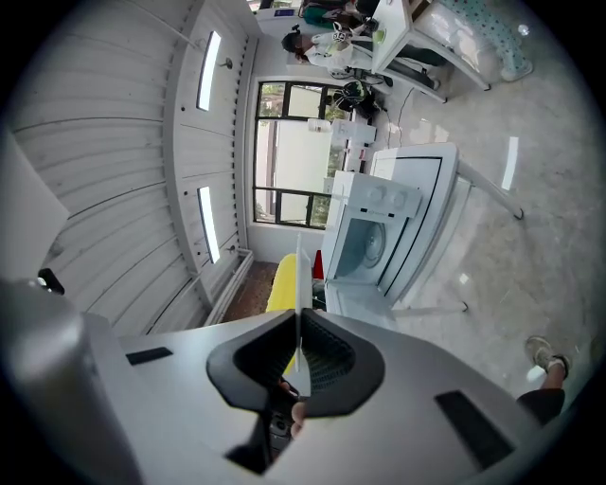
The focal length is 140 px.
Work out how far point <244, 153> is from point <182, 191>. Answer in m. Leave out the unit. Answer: 1.80
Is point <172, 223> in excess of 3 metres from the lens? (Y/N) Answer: N
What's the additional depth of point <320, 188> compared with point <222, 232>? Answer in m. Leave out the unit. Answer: 0.46
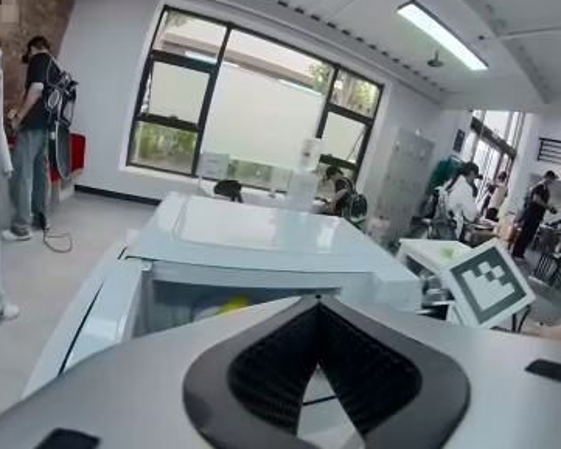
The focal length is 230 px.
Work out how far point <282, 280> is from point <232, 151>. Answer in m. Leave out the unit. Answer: 2.95
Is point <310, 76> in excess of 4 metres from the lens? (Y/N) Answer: N
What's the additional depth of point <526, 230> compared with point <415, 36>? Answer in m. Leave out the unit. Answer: 0.91
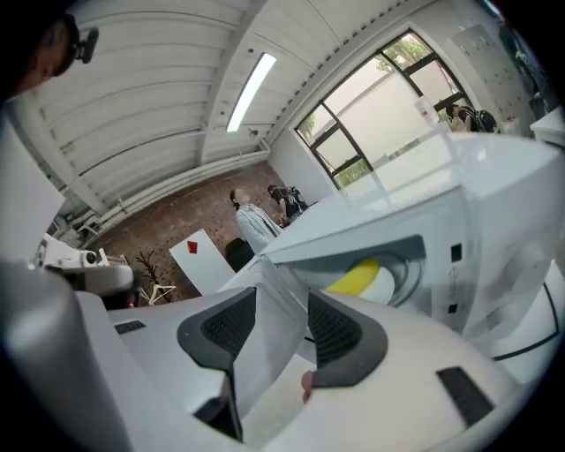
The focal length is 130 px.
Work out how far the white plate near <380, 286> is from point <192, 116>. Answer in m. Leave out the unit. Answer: 2.38
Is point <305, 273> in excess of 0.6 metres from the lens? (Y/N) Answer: N
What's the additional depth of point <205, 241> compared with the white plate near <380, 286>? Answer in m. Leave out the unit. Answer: 1.30
